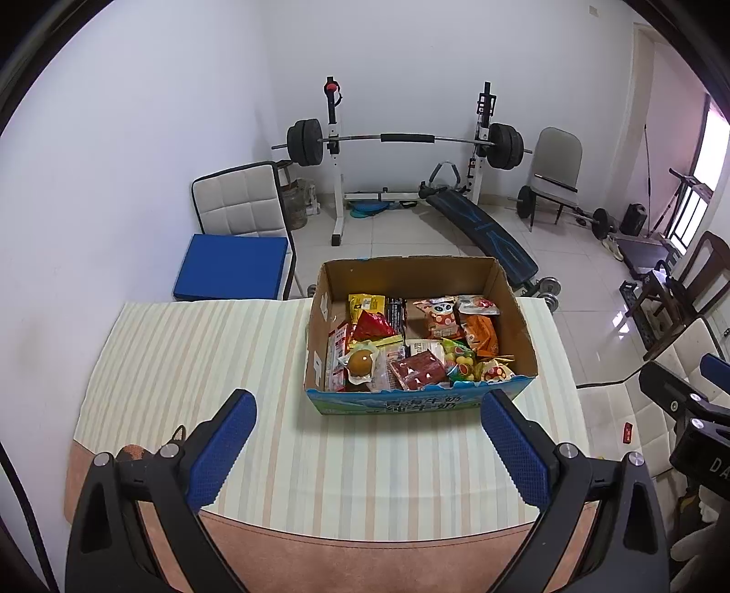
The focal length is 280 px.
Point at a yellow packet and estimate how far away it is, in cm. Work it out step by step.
Location: (373, 303)
Edges: (349, 310), (385, 307)
Apparent size = sqrt((385 - 349)^2 + (310 - 307)^2) = 36 px
Actual size: about 6.6 cm
Depth = focal length * actual size / apparent size = 280 * 6.6 / 36 = 51.3 cm
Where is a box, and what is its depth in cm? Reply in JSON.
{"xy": [422, 277], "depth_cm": 53.5}
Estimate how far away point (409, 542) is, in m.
0.302
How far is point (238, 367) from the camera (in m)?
0.507
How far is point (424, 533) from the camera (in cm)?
30.9
